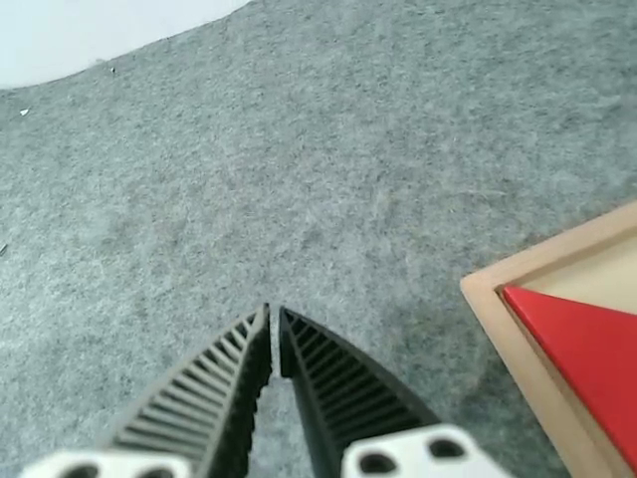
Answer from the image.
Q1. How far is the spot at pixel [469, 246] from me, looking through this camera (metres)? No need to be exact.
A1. 0.20 metres

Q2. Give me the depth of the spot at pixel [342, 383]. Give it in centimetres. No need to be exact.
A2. 10 centimetres

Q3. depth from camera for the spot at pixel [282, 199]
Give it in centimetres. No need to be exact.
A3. 25 centimetres

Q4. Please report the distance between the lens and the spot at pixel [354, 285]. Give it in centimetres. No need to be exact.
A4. 21 centimetres

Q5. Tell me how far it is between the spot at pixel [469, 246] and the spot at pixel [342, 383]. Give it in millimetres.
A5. 124 millimetres

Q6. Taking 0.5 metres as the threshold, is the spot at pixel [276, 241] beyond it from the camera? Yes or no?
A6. no

